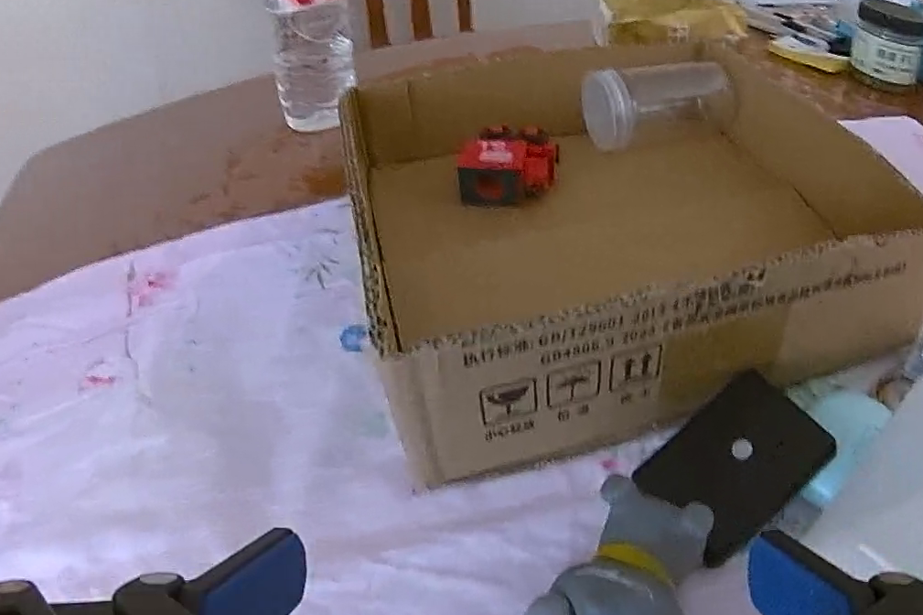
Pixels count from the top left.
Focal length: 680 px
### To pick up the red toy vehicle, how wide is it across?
0.056 meters

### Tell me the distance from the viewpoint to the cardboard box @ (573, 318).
0.218 meters

